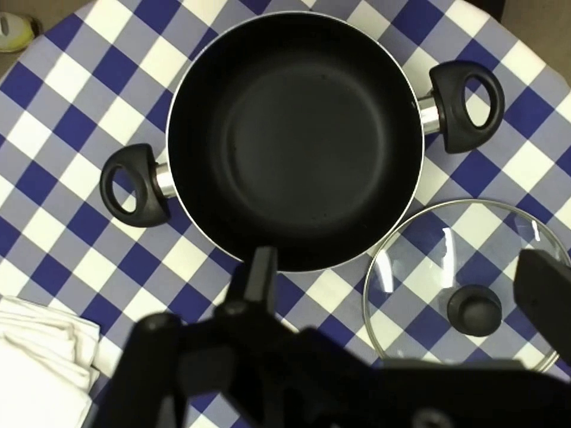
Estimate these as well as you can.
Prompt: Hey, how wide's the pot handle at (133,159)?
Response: 5.5 cm

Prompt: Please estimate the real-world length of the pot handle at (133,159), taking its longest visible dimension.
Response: Roughly 8.0 cm at its longest.

